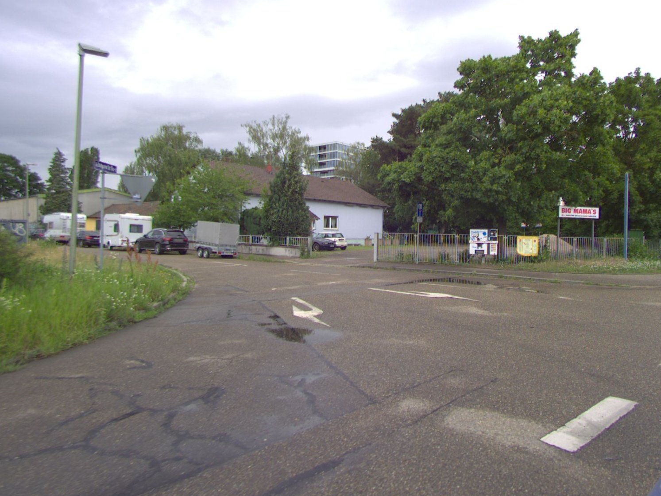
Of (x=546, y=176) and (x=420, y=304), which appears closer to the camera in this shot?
(x=420, y=304)

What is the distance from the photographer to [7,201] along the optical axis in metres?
77.8

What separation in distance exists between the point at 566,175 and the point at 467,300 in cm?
1379

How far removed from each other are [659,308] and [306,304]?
7.46m

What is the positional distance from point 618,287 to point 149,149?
70158 mm

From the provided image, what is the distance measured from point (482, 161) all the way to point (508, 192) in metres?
1.57

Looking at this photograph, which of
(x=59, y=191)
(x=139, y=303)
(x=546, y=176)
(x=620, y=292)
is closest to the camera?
(x=139, y=303)

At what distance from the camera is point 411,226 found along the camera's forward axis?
895 inches

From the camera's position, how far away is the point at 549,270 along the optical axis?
16.2 metres

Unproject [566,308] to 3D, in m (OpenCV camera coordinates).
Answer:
(4.80, 1.18, 8.83)

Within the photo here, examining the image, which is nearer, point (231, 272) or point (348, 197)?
point (231, 272)

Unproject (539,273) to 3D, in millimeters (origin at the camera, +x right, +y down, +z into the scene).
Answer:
(7544, 861, 15738)

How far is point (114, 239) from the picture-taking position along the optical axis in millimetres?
32368

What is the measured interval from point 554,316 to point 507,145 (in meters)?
12.0

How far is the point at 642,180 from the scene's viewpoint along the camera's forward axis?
69.5 feet

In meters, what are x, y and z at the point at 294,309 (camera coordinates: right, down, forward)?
(-0.74, 1.20, 9.03)

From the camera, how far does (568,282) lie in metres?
14.0

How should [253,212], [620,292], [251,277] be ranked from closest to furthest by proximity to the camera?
1. [620,292]
2. [251,277]
3. [253,212]

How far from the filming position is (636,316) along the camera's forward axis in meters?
8.04

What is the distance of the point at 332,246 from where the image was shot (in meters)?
32.6

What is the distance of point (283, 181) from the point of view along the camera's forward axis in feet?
87.4

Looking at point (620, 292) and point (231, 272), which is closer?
point (620, 292)

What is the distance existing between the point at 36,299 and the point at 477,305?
26.1ft
